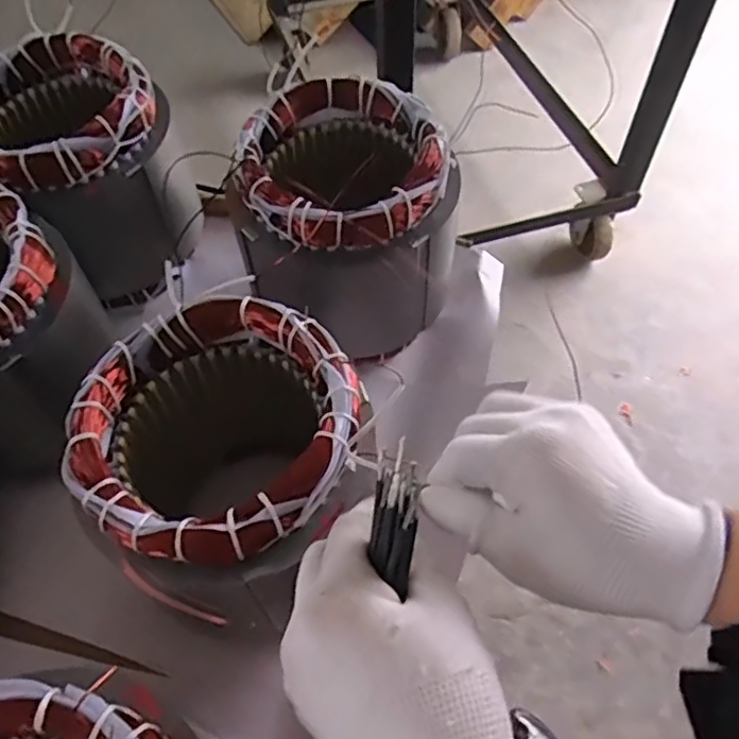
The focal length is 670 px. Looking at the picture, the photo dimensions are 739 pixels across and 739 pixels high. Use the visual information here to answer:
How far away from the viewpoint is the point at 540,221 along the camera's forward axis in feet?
5.50

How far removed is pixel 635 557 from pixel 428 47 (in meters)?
2.33

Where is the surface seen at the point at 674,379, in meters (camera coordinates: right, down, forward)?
(0.713, 0.024, 1.574)

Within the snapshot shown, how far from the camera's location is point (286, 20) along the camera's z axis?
6.843 ft

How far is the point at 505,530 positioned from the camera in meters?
0.27

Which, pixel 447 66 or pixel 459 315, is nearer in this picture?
pixel 459 315

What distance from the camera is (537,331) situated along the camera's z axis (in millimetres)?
1650

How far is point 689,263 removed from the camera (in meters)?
1.77

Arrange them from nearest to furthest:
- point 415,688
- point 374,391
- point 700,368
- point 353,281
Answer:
point 415,688 → point 353,281 → point 374,391 → point 700,368

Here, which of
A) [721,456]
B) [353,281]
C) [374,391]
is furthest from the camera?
[721,456]

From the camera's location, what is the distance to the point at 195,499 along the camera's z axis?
49.8cm

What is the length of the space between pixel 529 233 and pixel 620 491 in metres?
1.52

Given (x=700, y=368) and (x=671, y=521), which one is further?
(x=700, y=368)

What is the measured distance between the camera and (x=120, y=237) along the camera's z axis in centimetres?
51.3

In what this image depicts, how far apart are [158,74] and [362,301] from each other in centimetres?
216.5

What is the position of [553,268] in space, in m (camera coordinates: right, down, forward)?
(0.464, -0.256, 1.698)

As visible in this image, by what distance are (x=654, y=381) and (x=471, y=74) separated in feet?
4.23

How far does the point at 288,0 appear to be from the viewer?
209.1 cm

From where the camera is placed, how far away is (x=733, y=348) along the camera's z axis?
1633 millimetres

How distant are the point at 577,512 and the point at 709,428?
4.611 ft

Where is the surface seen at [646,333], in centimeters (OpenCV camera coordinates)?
(68.4, -8.8, 166.6)

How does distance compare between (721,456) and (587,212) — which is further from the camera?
(587,212)

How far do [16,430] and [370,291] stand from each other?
24.5cm
